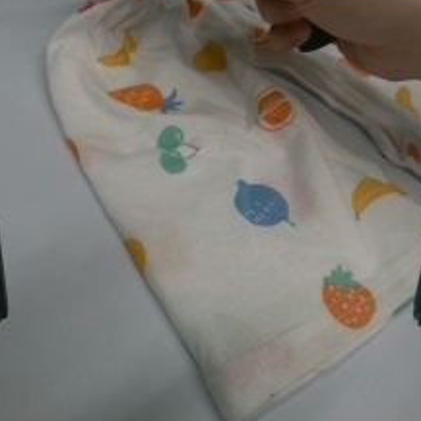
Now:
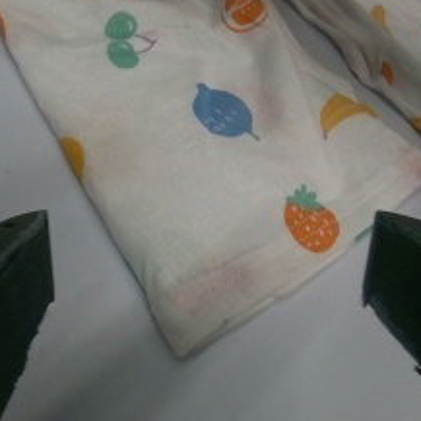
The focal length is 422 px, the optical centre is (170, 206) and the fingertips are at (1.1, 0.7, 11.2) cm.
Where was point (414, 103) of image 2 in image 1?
out of view
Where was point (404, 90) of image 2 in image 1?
out of view
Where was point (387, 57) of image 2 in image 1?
[412, 138]
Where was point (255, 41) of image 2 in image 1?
[286, 138]
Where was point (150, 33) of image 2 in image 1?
[195, 141]
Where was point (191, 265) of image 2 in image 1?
[239, 344]
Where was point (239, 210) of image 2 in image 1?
[280, 292]
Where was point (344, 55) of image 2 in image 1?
[372, 138]
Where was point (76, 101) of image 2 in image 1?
[137, 206]
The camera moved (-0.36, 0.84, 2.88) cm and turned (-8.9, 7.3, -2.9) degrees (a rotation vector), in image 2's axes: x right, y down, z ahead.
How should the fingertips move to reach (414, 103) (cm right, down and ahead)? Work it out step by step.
Match in image 1: out of view, so can't triangulate
Depth by eye ≈ 22.6 cm
Right of the camera ≈ 13.2 cm
Down from the camera ≈ -5.6 cm
From the fingertips = (right, down, depth) - fingertips = (13.2, -5.6, 22.6) - (1.1, 0.7, 11.2) = (12.1, -6.3, 11.4) cm
Would the fingertips close on that exact spot? no
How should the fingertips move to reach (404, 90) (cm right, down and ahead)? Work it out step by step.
Match in image 1: out of view, so can't triangulate
Depth by eye ≈ 22.9 cm
Right of the camera = (x - centre x) * depth / focal length = (404 - 170) * 22.9 / 422 = 12.7 cm
Down from the camera = (y - centre y) * depth / focal length = (90 - 206) * 22.9 / 422 = -6.3 cm
From the fingertips = (right, down, depth) - fingertips = (12.7, -6.3, 22.9) - (1.1, 0.7, 11.2) = (11.6, -7.0, 11.7) cm
Would the fingertips close on that exact spot? no
